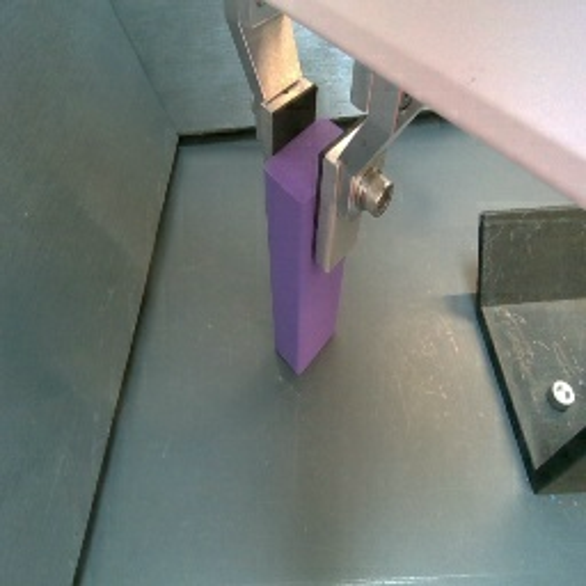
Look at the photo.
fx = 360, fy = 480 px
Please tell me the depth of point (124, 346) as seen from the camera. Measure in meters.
0.208

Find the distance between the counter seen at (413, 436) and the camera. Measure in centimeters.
18.2

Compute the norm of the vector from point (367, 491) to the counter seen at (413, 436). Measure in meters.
0.032

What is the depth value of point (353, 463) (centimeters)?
17.8

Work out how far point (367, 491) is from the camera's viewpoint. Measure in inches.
6.8

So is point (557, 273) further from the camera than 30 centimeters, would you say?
No.

